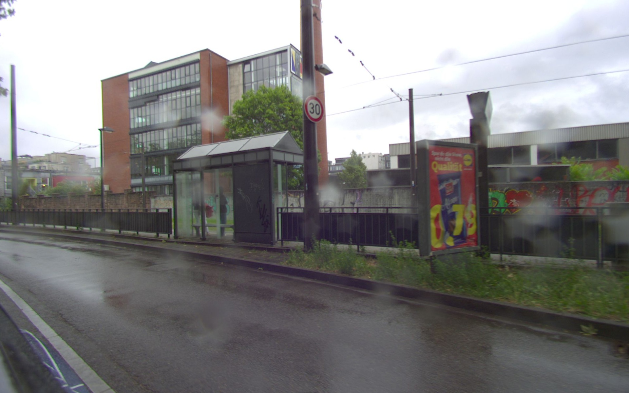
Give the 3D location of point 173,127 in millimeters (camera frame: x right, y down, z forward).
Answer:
(-16037, -7725, 38366)

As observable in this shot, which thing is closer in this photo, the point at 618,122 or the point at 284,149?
the point at 284,149

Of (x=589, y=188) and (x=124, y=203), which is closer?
(x=589, y=188)

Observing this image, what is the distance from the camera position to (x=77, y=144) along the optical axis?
78.2ft

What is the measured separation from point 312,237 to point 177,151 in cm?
3519

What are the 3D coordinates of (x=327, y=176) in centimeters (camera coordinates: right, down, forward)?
(233, -247, 4387)

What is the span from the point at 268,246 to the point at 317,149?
2923 mm

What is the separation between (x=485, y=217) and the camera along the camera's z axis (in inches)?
234

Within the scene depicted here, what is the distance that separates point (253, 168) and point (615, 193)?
14.8 m

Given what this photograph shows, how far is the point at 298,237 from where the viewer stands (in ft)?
27.1

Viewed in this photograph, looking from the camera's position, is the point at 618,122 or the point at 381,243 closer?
the point at 381,243

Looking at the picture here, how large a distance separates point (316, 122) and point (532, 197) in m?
11.7

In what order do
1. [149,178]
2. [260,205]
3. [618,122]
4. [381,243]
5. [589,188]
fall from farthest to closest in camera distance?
[149,178] > [618,122] > [589,188] > [260,205] > [381,243]

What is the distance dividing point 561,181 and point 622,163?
7.29 meters

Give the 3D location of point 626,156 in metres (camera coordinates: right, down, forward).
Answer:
(17.00, -2.03, 17.53)

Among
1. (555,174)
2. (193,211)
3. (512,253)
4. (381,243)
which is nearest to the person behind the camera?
(512,253)

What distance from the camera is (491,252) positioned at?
6.16 metres

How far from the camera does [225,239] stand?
9.78 meters

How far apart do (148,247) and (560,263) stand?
10.6 m

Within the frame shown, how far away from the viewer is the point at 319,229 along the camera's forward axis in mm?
7467

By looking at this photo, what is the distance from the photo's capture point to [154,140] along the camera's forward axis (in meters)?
40.1

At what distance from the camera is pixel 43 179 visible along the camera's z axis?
6174 centimetres

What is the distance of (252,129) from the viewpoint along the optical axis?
100 ft
